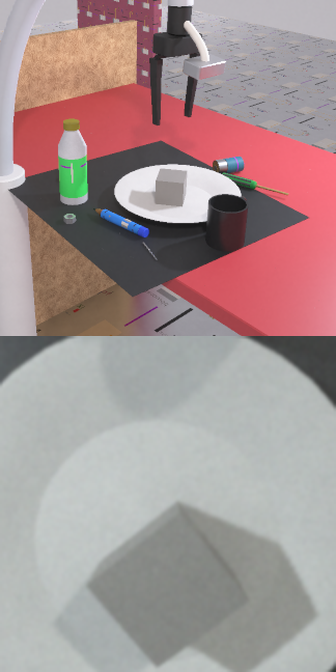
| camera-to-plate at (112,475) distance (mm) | 267 |
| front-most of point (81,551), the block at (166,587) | block at (166,587) |
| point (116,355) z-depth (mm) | 246 |
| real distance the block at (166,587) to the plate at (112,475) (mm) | 77 |
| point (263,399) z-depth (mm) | 252 |
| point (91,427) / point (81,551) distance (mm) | 70 |
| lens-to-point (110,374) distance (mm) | 251 |
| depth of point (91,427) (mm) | 263 |
